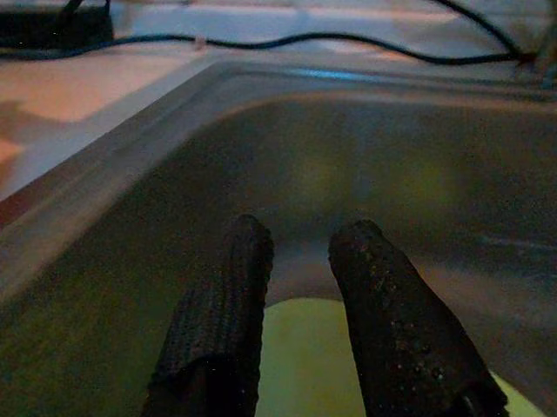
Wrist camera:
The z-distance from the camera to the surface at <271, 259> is 3.7 inches.
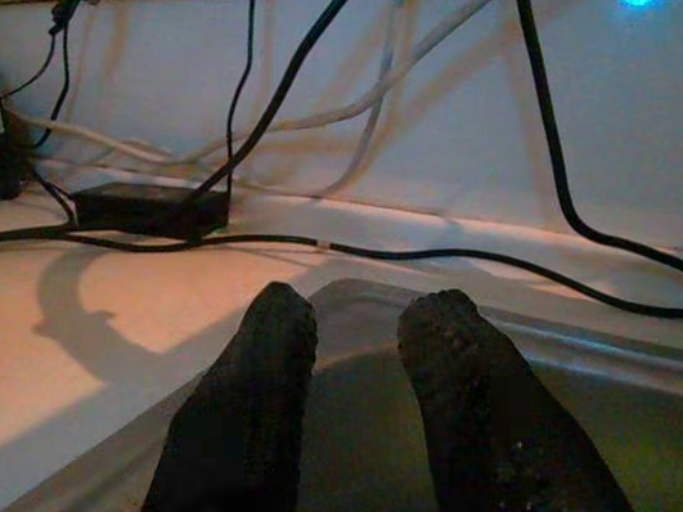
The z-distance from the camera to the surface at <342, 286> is 13.5 inches.
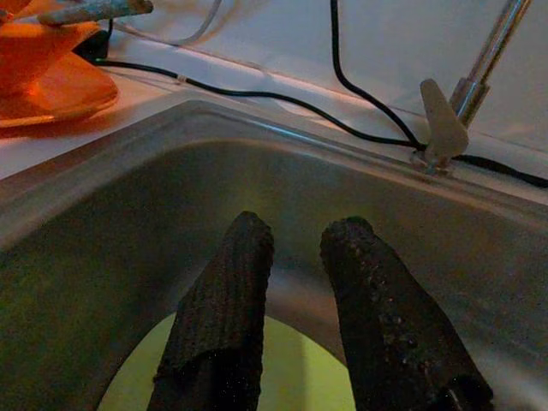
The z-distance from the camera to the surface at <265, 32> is 14.7 inches.
